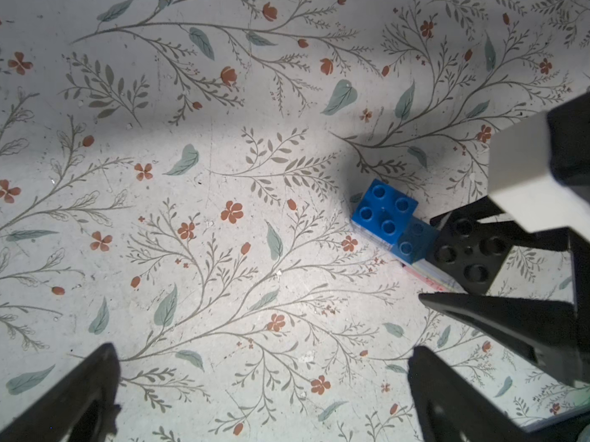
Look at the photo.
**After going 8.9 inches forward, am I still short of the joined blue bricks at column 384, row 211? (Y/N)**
N

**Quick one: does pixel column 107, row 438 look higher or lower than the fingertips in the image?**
lower

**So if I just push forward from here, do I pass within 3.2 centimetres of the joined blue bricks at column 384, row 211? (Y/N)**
N

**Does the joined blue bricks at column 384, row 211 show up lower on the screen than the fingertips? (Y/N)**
N

